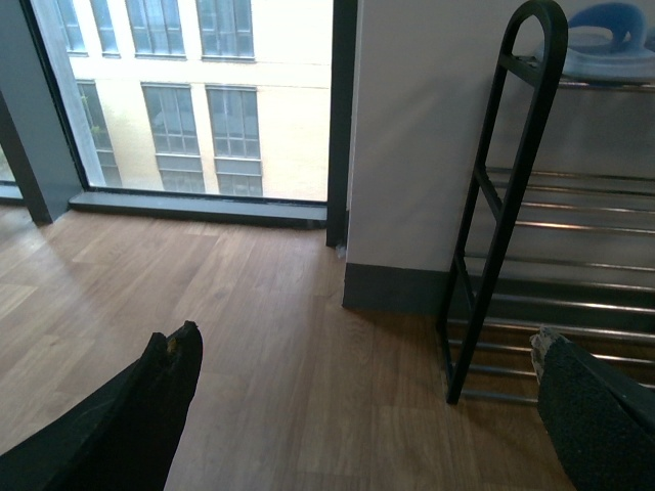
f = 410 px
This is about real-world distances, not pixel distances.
Query: Find the distance between the spot at (443, 42) and the spot at (318, 237). Round it. Say it as you would aloud.
Result: Sixty-five centimetres
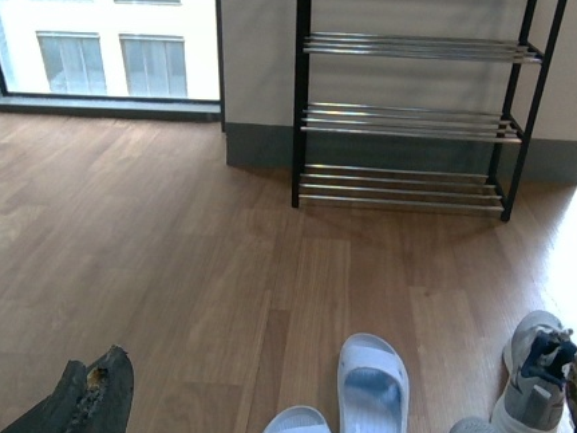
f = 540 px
Query: Find the distance between the spot at (154, 310) and the spot at (149, 101). Round it. Say it as you would aloud.
Result: One hundred twenty-three centimetres
